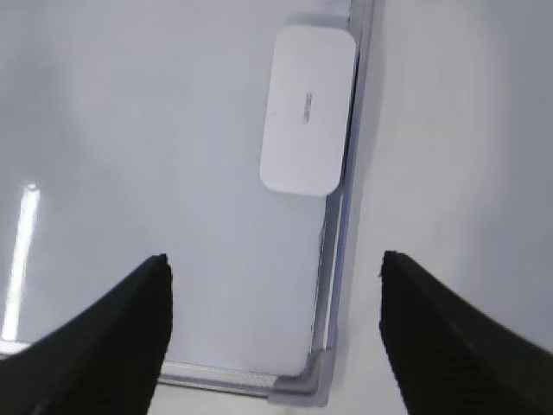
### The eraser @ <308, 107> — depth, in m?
About 0.319 m from the camera.

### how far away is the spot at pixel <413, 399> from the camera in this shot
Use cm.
The spot at pixel <413, 399> sits about 10.0 cm away.

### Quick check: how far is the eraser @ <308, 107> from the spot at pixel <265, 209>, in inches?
Looks like 3.6 in.

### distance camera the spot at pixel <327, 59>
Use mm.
The camera is 320 mm from the spot at pixel <327, 59>.

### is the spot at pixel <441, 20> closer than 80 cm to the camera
Yes

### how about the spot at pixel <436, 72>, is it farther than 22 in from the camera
No

